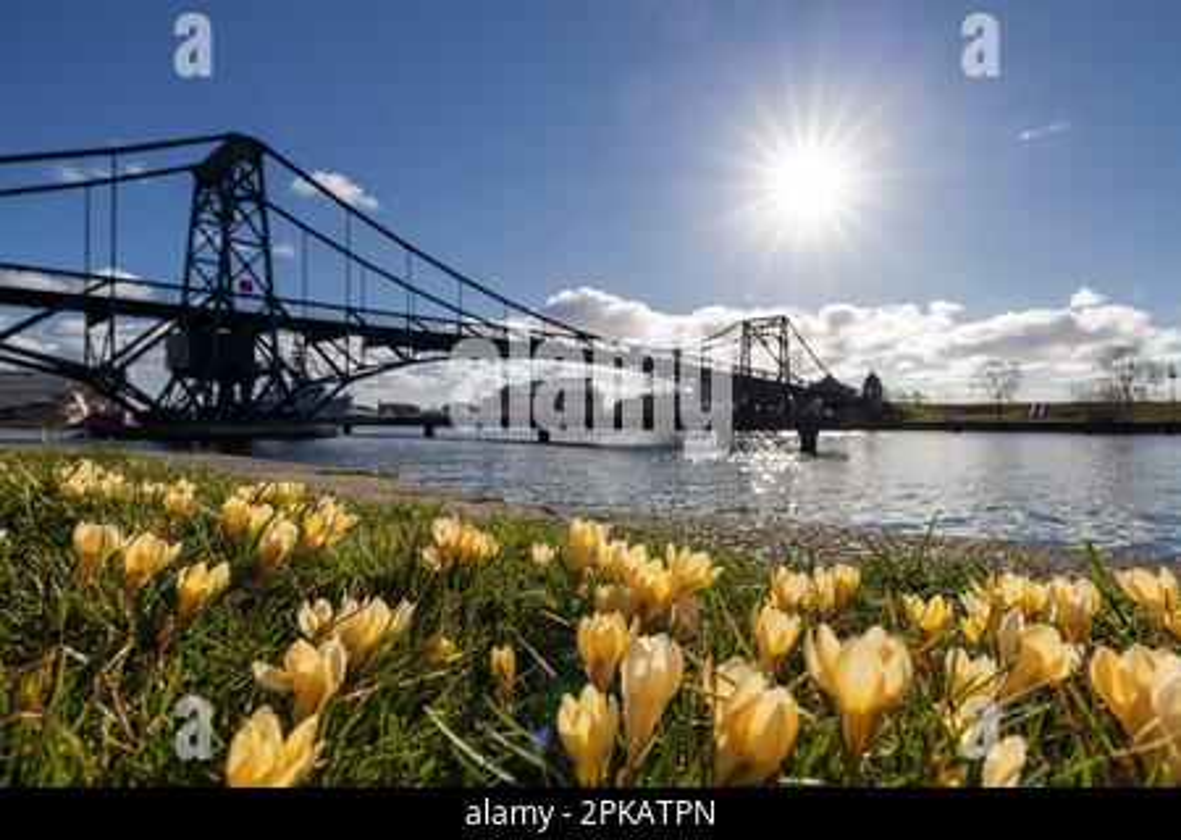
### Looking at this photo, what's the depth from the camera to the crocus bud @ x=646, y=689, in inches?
10.2 inches

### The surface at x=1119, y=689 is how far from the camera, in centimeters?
26.9 centimeters

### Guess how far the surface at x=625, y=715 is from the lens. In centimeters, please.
25.8 centimeters

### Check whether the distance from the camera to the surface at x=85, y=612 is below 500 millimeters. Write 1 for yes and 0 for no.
1

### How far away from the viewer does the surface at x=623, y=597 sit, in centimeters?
36.2 centimeters

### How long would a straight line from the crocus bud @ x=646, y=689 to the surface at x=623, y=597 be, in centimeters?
10.3 centimeters

